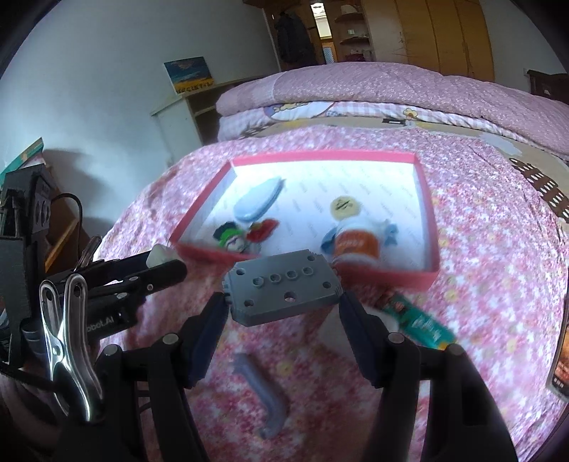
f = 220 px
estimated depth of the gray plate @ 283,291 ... 116 mm.
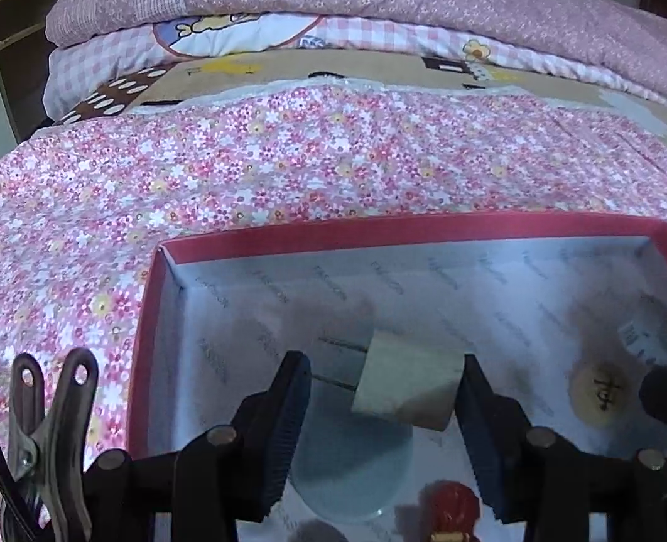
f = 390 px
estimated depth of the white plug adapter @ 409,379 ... 103 mm.
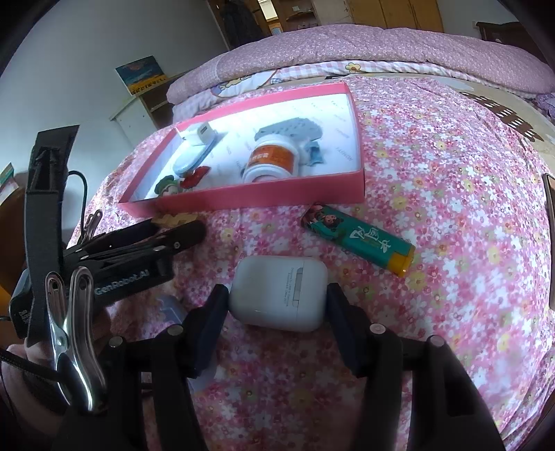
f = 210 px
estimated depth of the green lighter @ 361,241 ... 125 mm.
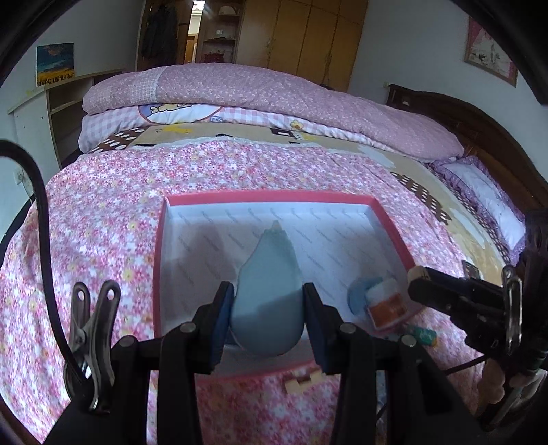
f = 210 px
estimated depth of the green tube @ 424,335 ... 179 mm.
